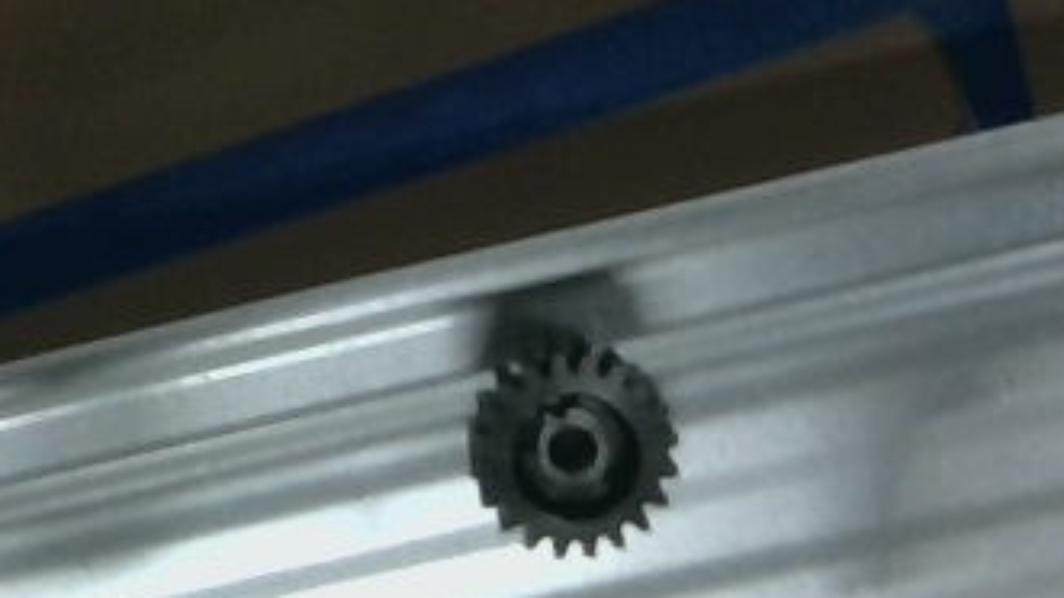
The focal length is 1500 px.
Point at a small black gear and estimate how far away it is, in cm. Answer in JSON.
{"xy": [573, 435], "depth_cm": 15.7}
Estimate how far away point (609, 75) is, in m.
0.159
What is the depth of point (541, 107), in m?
0.159
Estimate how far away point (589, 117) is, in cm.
16.0
